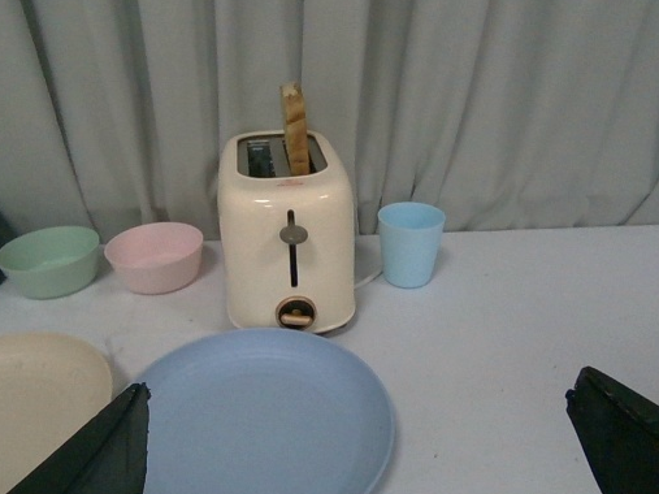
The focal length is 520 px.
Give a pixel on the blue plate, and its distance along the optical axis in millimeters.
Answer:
[259, 433], 418 millimeters

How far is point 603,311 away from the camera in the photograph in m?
0.591

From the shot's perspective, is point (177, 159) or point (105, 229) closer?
point (177, 159)

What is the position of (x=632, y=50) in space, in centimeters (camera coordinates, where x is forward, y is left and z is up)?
(63.0, -35.1, 22.8)

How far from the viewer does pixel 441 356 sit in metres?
0.516

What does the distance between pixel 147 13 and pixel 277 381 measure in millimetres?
407

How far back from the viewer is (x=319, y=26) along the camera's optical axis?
0.571 meters

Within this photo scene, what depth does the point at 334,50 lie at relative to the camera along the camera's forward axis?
0.585 metres

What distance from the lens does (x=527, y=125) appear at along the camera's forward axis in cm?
66.8

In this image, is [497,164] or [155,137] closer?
[155,137]

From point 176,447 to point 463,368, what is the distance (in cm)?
27.4

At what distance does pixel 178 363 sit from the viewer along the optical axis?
467 mm

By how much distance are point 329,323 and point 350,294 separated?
0.120ft

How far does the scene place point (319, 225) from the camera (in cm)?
47.1

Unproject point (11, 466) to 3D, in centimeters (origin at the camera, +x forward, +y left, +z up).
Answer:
(38.1, 25.0, -17.2)

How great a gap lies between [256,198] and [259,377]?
16.6 centimetres

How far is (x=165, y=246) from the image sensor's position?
672 millimetres

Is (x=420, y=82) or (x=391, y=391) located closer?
(x=391, y=391)
